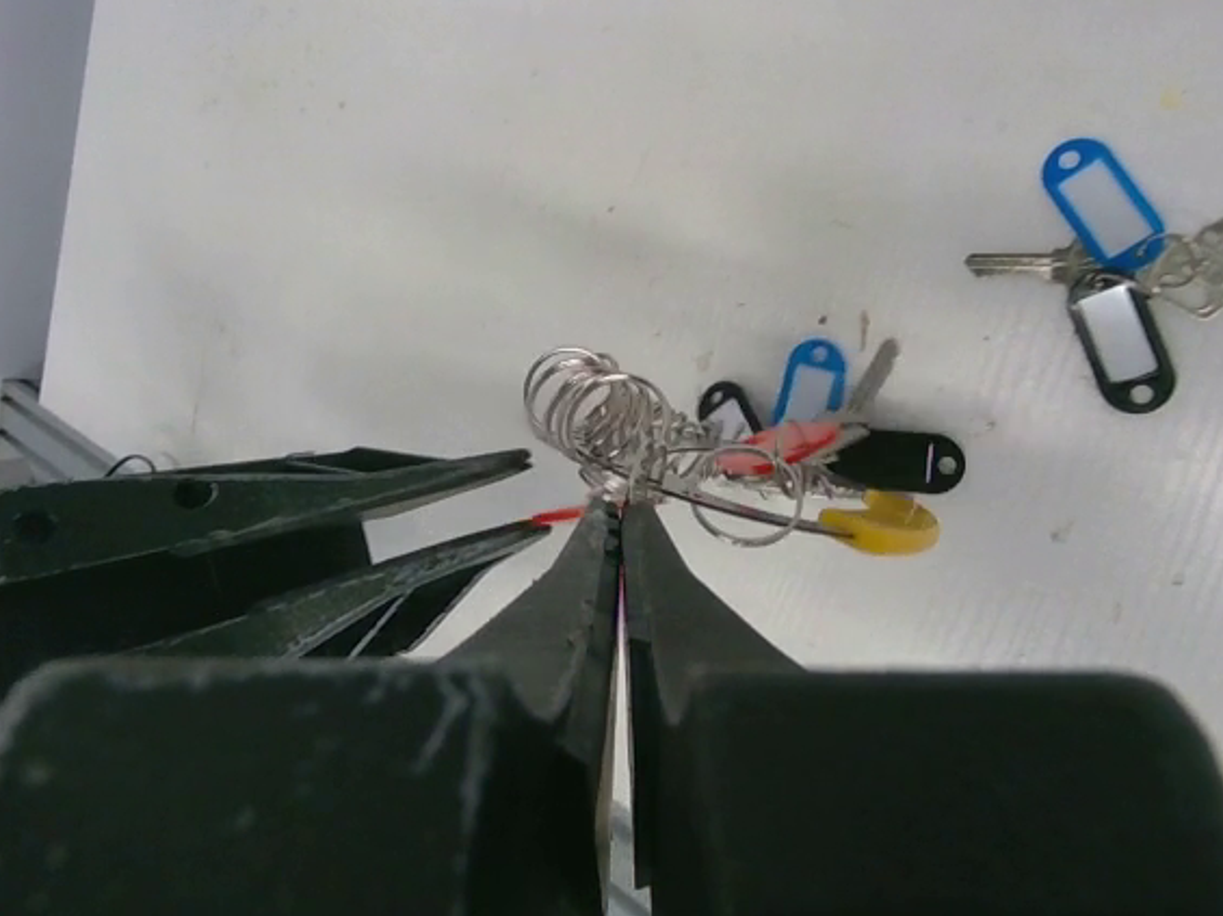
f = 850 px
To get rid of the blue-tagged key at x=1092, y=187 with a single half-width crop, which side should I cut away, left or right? right
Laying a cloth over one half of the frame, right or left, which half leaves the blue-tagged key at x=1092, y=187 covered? right
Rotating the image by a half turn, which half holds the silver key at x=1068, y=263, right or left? left
